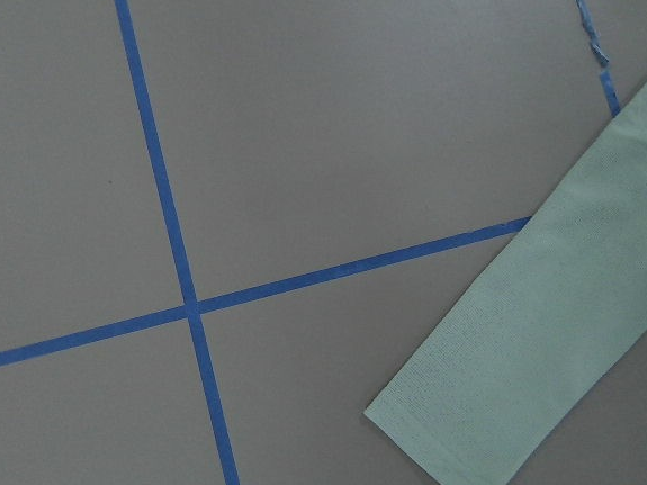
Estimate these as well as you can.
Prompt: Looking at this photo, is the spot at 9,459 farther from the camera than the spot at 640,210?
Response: no

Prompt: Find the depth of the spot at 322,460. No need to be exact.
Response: 401 mm

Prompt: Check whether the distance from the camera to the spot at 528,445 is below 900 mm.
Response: yes

